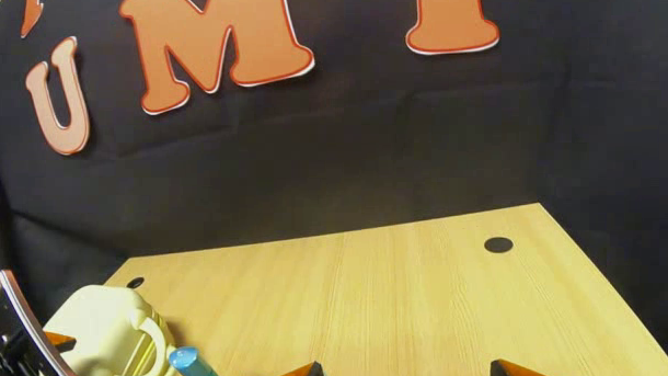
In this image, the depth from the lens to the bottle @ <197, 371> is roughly 31 centimetres.
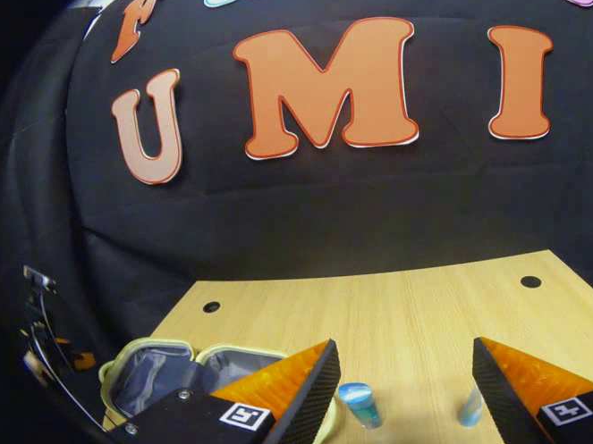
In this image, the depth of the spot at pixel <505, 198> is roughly 52 centimetres.
